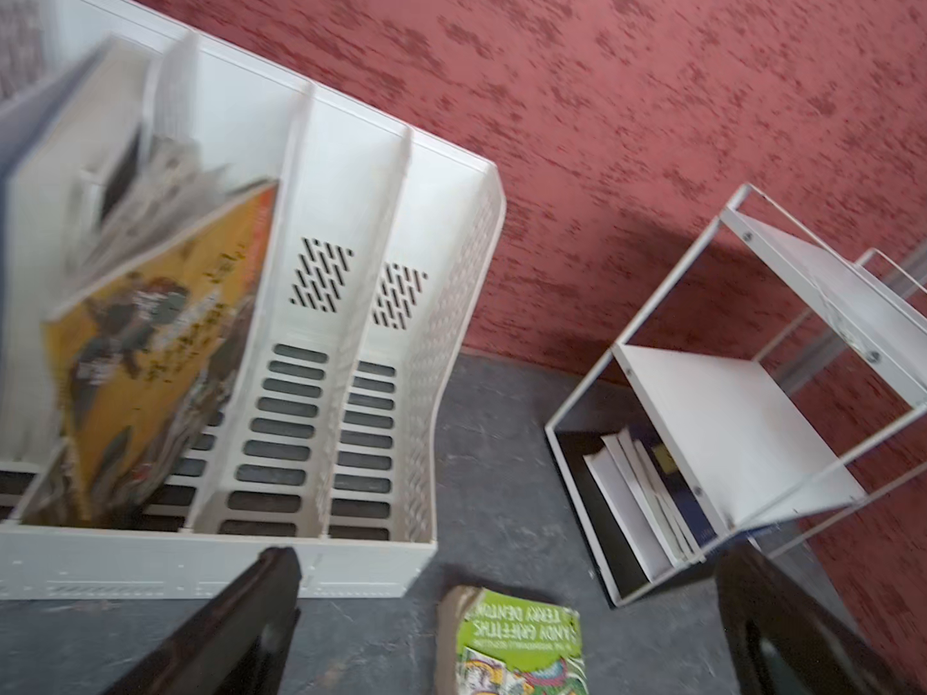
Q: Mirror this picture across its horizontal midline: is the white perforated file organizer seen at (305, 469) now right or left of centre?
A: left
Q: Is nudging the bookshelf seen at (764, 474) to the left in the camera frame the way to close the gap between it and the gripper?
A: yes
Q: Is a rightward sweep from the image centre the one that risks meeting the white perforated file organizer seen at (305, 469)?
A: no
